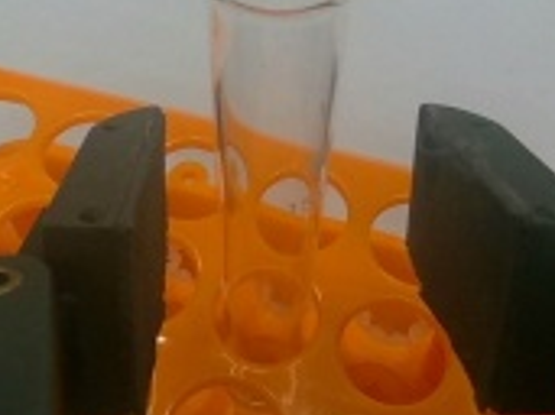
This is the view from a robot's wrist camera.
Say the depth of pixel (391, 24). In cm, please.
23.3 cm.
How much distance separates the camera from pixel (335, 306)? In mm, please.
124 mm.
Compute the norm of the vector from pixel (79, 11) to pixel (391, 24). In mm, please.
105 mm.
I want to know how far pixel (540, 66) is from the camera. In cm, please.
22.4 cm.
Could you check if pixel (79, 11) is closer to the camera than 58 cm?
Yes.
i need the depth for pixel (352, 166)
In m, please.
0.141 m.
